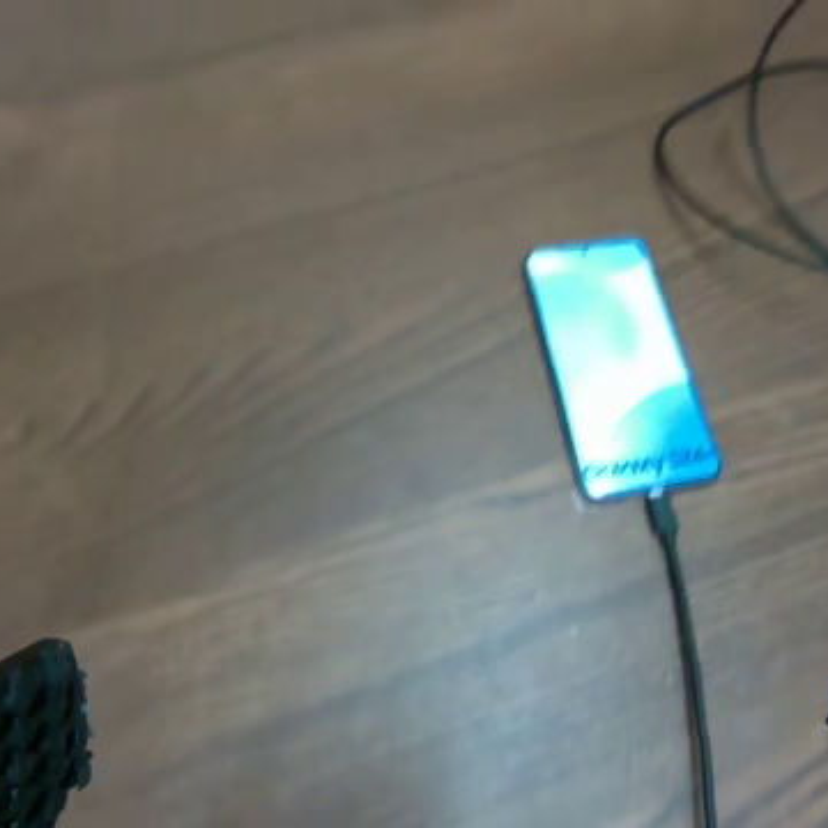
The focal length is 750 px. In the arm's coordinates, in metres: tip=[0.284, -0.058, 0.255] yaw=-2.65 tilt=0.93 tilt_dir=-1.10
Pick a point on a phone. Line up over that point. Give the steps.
Phone: pixel (633, 415)
Spot straight below the gripper: (420, 762)
Offset right in the picture: about 0.110 m
Offset up in the picture: about 0.171 m
Picture right, in the arm's axes = (cos(yaw), sin(yaw)) = (cos(-2.65), sin(-2.65)) = (-0.882, -0.472)
Picture up, in the arm's axes = (-sin(yaw), cos(yaw)) = (0.472, -0.882)
Move = offset right * picture right + offset up * picture up = 0.110 * (-0.882, -0.472) + 0.171 * (0.472, -0.882) = (-0.016, -0.203) m
Goal = tip + move = (0.284, -0.058) + (-0.016, -0.203) = (0.268, -0.261) m
Length of the move = sqrt((-0.016)^2 + (-0.203)^2) = 0.204 m
Lined up before the move (within 0.02 m)? 0.204 >= 0.02, so no
